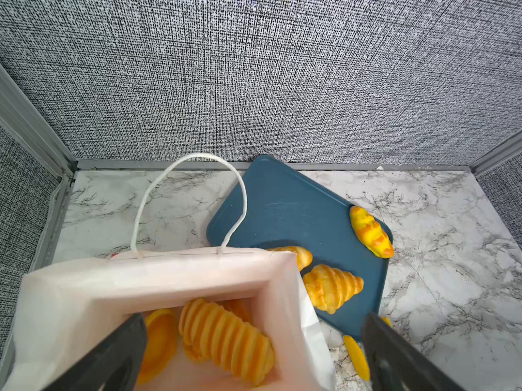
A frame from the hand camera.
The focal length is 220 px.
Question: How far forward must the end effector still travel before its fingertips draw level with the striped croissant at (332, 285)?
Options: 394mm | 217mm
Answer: 217mm

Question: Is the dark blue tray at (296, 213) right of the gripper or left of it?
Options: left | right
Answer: right

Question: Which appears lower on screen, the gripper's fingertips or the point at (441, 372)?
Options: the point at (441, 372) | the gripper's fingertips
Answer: the point at (441, 372)

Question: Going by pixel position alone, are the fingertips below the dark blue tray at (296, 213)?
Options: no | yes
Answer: yes

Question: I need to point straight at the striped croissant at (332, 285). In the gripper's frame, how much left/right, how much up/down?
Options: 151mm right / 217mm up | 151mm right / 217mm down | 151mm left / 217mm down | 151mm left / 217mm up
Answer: 151mm right / 217mm down

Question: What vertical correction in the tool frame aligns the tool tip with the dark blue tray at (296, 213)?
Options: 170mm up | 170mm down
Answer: 170mm down

